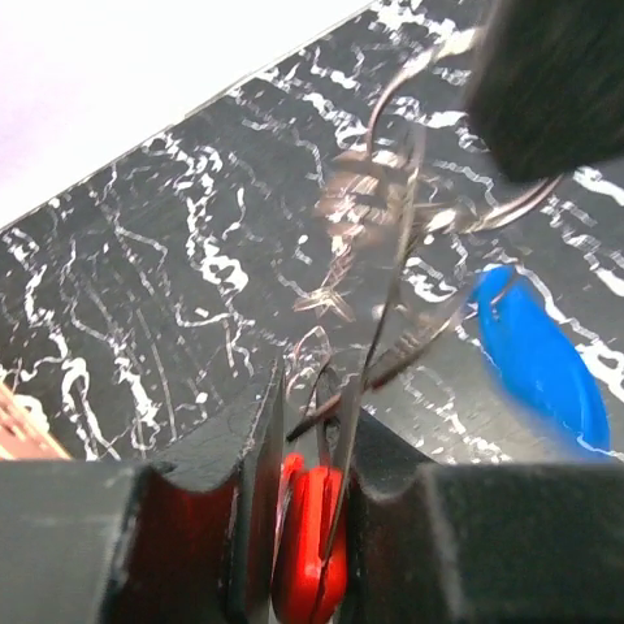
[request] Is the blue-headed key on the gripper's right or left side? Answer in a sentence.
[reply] I'm going with right.
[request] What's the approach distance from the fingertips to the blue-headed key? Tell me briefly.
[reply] 3.6 in along the approach axis.
